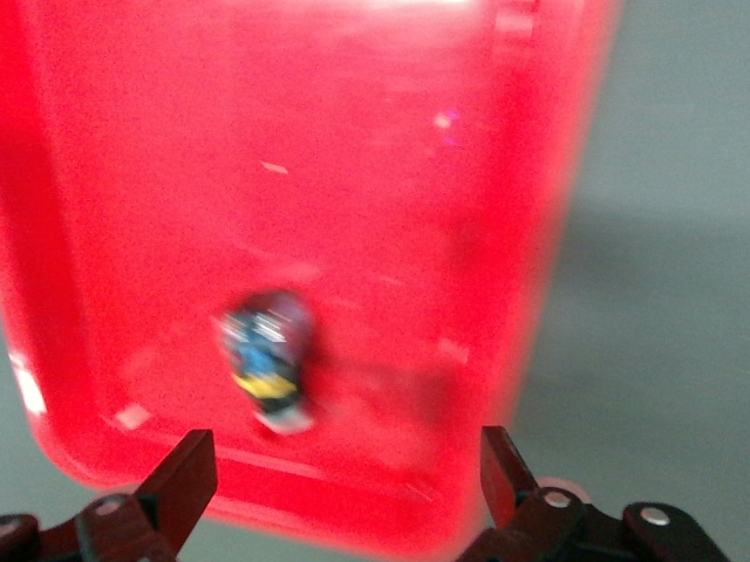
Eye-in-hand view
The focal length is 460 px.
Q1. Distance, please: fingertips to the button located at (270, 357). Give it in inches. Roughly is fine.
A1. 3

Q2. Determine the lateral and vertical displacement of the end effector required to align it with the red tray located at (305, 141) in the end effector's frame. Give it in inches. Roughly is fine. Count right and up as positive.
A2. [-1, 5]

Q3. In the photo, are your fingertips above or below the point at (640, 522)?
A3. above

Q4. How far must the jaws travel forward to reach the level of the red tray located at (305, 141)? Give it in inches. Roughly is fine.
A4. 2

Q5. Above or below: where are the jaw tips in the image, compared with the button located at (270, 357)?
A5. below

